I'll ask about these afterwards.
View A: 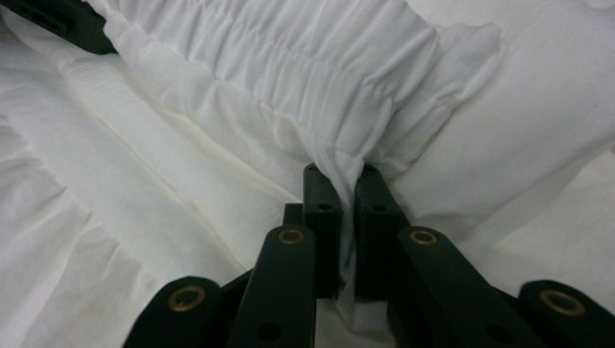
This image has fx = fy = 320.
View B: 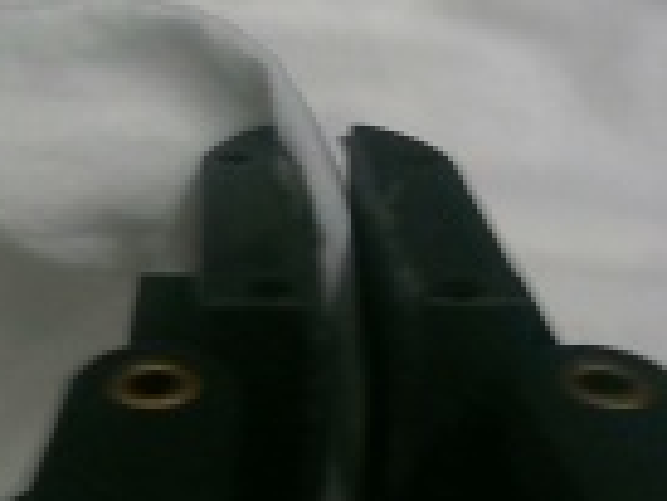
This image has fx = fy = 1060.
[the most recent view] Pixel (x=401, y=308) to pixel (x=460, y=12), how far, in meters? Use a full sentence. The 3D distance between pixel (x=401, y=308) and pixel (x=460, y=12) comes to 0.250 metres.
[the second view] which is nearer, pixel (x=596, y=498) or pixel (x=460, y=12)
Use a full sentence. Comparing how far pixel (x=596, y=498) and pixel (x=460, y=12) are from the camera, the nearer is pixel (x=596, y=498).
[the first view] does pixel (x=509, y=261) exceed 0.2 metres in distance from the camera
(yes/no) No.
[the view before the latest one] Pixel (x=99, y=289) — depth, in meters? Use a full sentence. The camera's distance to pixel (x=99, y=289) comes out to 0.108 metres.
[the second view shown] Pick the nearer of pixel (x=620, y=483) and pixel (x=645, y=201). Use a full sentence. Checking pixel (x=620, y=483) against pixel (x=645, y=201), the one with less depth is pixel (x=620, y=483).
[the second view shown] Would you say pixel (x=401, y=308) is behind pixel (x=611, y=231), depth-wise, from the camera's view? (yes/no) No.
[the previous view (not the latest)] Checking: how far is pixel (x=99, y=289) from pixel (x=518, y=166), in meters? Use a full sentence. A straight line from pixel (x=99, y=289) to pixel (x=518, y=166) would be 0.143 metres long.
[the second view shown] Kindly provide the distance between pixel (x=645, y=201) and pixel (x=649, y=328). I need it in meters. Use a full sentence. The segment joining pixel (x=645, y=201) and pixel (x=649, y=328) has a length of 0.038 metres.
